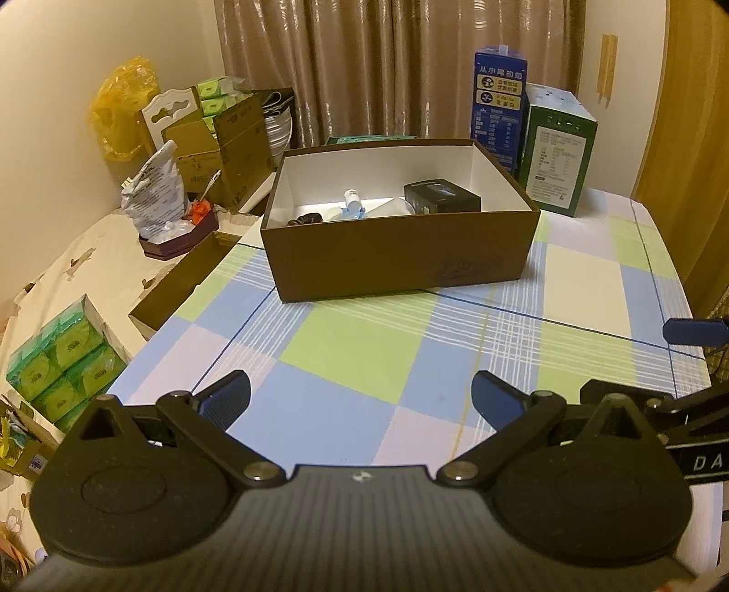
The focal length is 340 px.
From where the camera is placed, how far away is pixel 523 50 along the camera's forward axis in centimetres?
104.2

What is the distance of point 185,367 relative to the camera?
37.4cm

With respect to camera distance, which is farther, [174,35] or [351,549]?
[174,35]

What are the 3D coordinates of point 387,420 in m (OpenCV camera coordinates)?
(0.026, 0.129, 0.323)

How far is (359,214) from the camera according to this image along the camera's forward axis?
573 millimetres

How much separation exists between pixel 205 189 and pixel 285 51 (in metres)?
0.861

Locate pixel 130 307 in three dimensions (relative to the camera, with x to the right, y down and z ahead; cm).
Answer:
(-68.8, 5.0, 84.3)

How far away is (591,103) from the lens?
2.921 ft

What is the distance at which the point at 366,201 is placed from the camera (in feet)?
2.007

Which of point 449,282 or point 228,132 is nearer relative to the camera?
point 449,282

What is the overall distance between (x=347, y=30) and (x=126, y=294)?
1.458 metres

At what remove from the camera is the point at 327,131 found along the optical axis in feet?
5.403

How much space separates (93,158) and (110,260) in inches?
22.92

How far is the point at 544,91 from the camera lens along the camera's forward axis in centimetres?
55.1

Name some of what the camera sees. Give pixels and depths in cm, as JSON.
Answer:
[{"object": "brown box", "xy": [401, 255], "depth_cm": 40.4}, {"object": "small bottle", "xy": [352, 201], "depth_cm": 56.4}, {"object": "checked tablecloth", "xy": [365, 346], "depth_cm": 39.3}, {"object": "black box", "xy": [442, 197], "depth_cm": 49.3}]

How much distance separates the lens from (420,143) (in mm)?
543

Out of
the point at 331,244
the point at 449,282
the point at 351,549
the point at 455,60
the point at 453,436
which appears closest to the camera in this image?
the point at 351,549

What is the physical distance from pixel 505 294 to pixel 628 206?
49.0 cm
